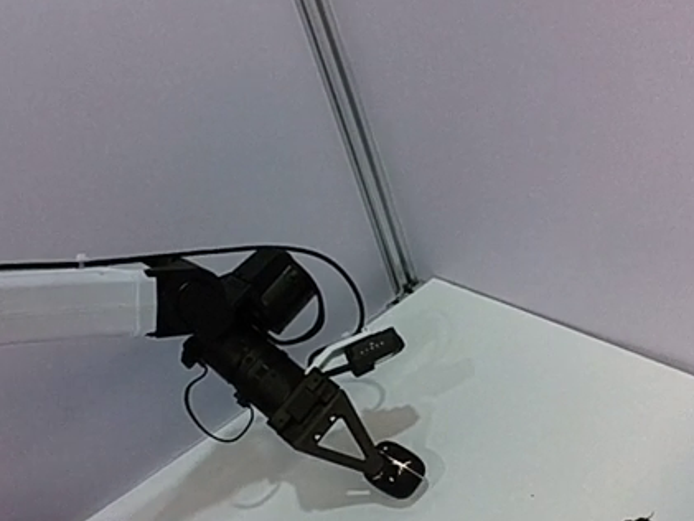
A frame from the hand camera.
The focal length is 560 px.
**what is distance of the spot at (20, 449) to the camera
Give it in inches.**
about 23.0 in

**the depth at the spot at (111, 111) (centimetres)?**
about 58.2 cm

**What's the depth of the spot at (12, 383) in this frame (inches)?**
about 22.4 in

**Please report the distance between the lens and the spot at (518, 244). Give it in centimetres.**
about 62.8 cm

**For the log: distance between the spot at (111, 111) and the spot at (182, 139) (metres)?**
about 0.093 m

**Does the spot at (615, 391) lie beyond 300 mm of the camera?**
yes

